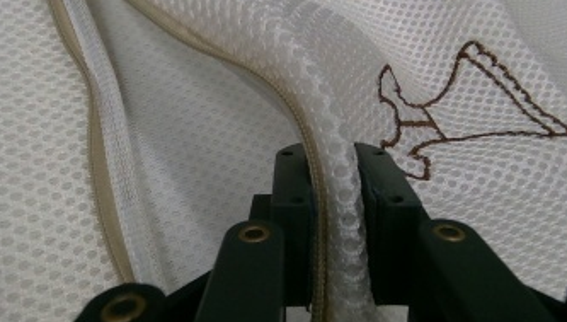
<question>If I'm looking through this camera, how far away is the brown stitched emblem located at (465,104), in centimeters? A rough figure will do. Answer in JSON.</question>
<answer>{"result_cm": 18}</answer>
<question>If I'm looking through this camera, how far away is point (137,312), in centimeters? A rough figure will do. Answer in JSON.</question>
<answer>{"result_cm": 6}</answer>
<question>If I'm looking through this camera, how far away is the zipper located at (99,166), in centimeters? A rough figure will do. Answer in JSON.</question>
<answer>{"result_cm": 12}</answer>
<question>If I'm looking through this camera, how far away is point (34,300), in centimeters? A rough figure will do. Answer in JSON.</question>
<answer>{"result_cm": 10}</answer>
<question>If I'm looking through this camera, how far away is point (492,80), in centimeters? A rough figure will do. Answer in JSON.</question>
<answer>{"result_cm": 17}</answer>
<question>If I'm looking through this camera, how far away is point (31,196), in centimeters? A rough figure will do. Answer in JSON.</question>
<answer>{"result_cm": 11}</answer>
